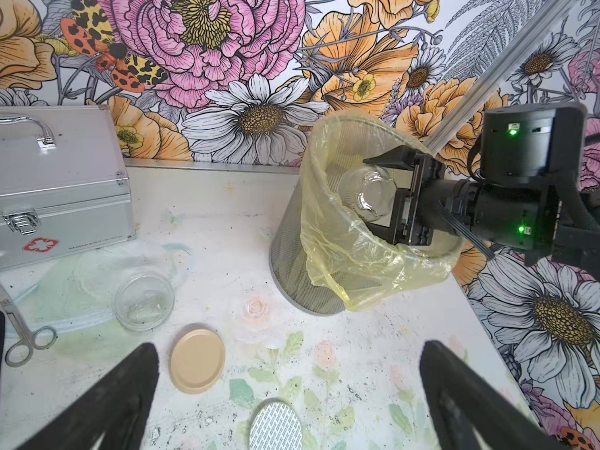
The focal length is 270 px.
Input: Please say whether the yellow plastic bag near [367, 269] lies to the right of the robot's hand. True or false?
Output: true
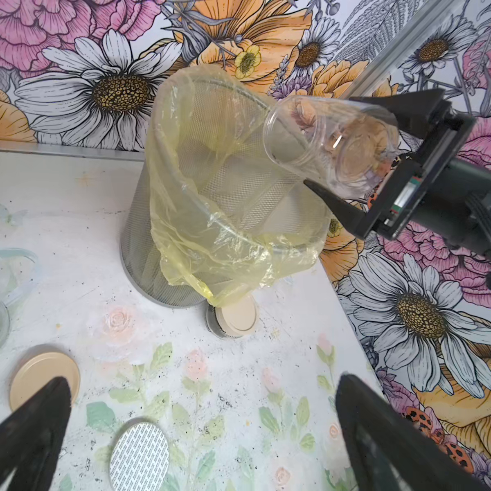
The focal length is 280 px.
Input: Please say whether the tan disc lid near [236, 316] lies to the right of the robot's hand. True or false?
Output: true
